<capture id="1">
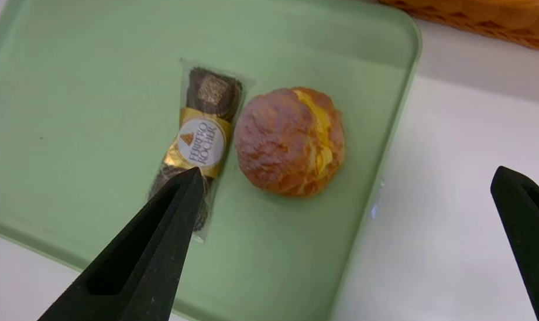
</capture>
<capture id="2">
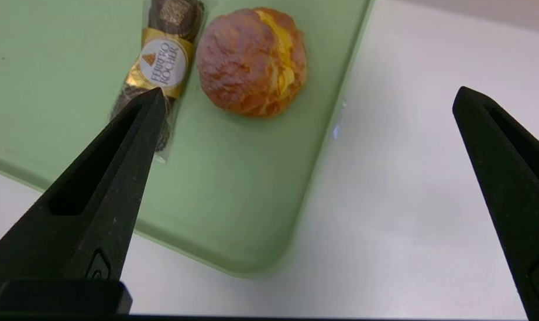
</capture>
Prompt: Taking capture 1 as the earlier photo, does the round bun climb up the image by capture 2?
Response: Yes

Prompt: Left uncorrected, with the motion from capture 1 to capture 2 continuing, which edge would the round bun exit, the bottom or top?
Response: Top

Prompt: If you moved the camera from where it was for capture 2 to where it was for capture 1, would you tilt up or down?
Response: Up

